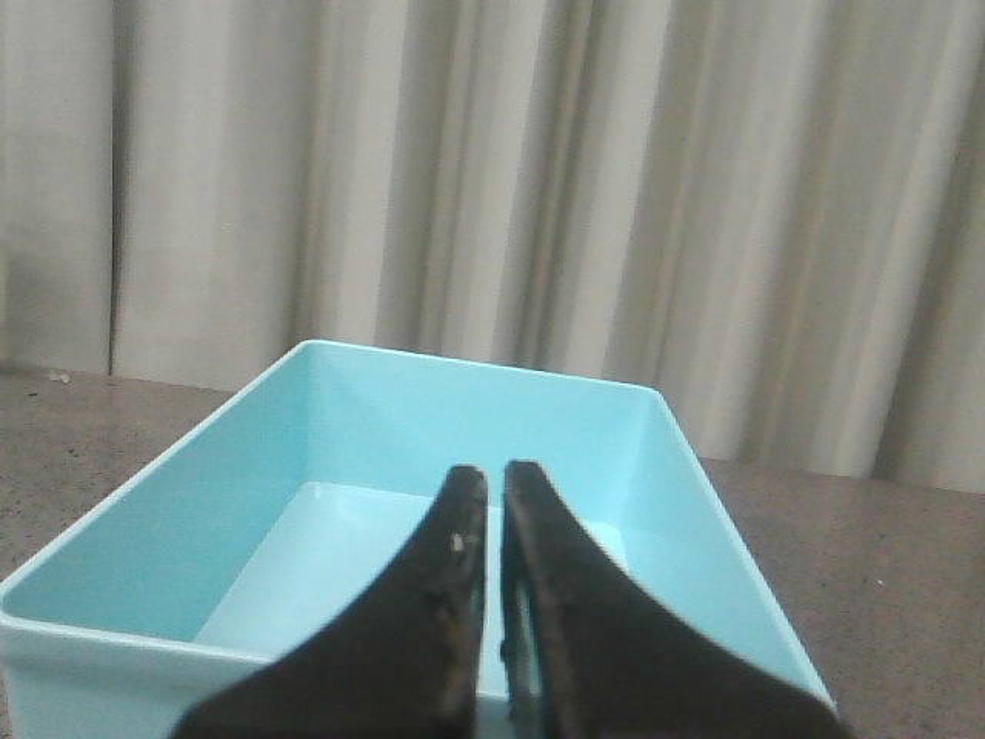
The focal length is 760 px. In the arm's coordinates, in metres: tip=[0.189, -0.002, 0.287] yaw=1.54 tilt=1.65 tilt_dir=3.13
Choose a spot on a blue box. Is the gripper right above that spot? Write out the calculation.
Blue box: pixel (387, 417)
Where the gripper would land: below the image
Error right in the image ≈ -0.039 m
Error up in the image ≈ 0.370 m
Image right, in the arm's axes = (cos(yaw), sin(yaw)) = (cos(1.54), sin(1.54)) = (0.031, 1.000)
Image up, in the arm's axes = (-sin(yaw), cos(yaw)) = (-1.000, 0.031)
Move = error right · image right + error up · image up = -0.039 · (0.031, 1.000) + 0.370 · (-1.000, 0.031) = (-0.371, -0.028) m
Goal = tip + move = (0.189, -0.002) + (-0.371, -0.028) = (-0.182, -0.030) m
Length of the move = √((-0.371)² + (-0.028)²) = 0.372 m
Lined up (within 0.02 m)? 0.372 ≥ 0.02, so no
